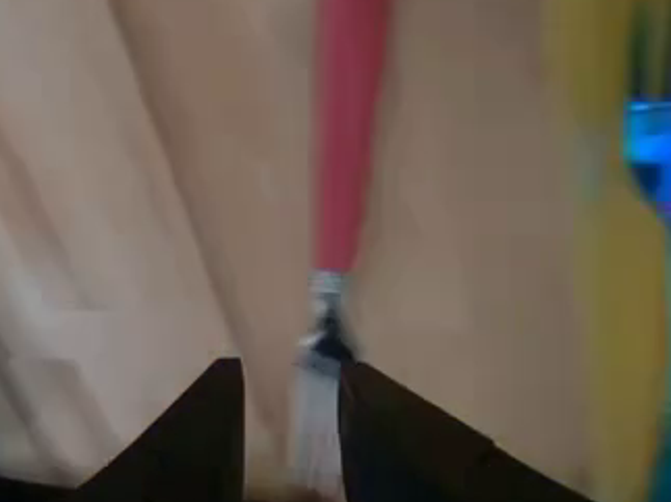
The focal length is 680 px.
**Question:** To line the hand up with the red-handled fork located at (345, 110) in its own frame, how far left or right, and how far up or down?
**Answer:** Right 0.019 m / up 0.036 m.

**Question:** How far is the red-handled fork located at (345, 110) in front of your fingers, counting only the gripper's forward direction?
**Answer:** Roughly 0.104 m.

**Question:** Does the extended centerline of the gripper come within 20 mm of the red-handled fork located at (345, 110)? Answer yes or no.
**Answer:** No

